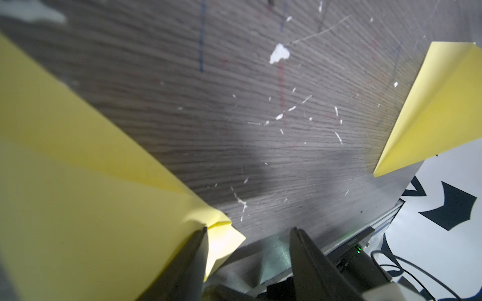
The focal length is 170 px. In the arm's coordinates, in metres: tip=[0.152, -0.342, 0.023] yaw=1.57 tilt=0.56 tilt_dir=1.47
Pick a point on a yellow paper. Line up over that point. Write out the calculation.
Yellow paper: at (415, 138)
Where the gripper would land: (233, 224)
Error right in the image ≈ 0.231 m
Error up in the image ≈ 0.000 m
Image right, in the arm's axes = (cos(yaw), sin(yaw)) = (cos(1.57), sin(1.57)) = (0.001, 1.000)
Image up, in the arm's axes = (-sin(yaw), cos(yaw)) = (-1.000, 0.001)
Move = error right × image right + error up × image up = 0.231 × (0.001, 1.000) + 0.000 × (-1.000, 0.001) = (0.000, 0.231) m
New position = tip + move = (0.152, -0.342) + (0.000, 0.231) = (0.152, -0.111) m
Distance to move = √(0.000² + 0.231²) = 0.231 m
Lined up before moving (within 0.02 m)? 0.231 ≥ 0.02, so no
